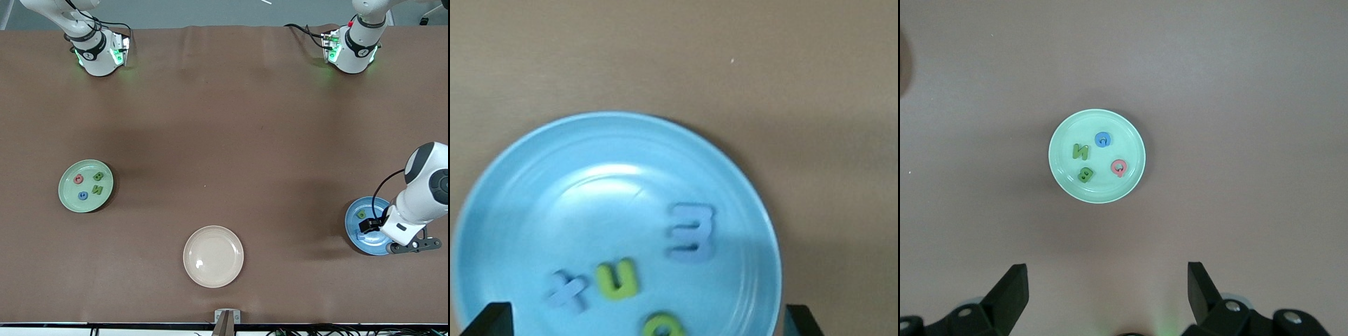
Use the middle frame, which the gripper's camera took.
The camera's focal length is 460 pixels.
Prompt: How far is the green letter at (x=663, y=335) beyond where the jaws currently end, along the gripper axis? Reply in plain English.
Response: The fingertips would draw even with the green letter at (x=663, y=335) after a forward move of 12.3 cm.

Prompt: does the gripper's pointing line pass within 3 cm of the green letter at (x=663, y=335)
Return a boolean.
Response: false

